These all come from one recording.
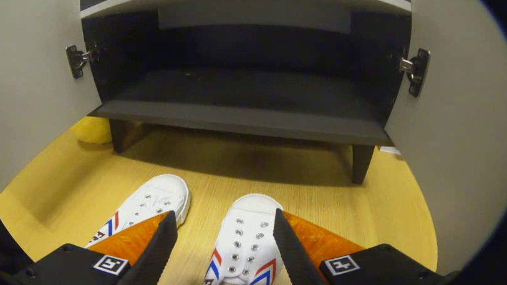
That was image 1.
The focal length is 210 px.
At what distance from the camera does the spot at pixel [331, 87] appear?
13.9 inches
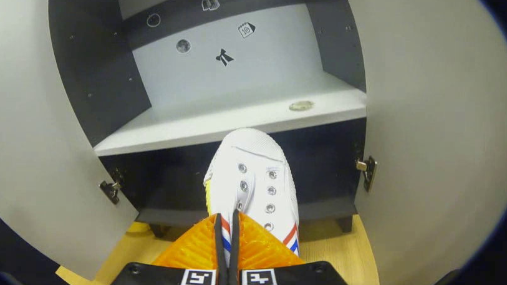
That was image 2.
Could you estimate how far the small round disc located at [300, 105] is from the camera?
11.7 inches
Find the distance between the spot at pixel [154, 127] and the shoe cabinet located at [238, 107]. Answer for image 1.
9.7 inches
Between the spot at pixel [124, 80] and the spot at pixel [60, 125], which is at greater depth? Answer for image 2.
The spot at pixel [124, 80]
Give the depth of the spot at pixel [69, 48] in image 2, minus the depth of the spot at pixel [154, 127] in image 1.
-7.4 inches
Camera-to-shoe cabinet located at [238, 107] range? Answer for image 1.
10.6 inches
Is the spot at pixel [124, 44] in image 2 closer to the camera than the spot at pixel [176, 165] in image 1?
Nope
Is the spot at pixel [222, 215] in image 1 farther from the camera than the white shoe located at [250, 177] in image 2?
Yep
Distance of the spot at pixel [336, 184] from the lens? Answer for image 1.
12.1 inches
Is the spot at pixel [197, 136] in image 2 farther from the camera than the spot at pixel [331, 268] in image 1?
Yep
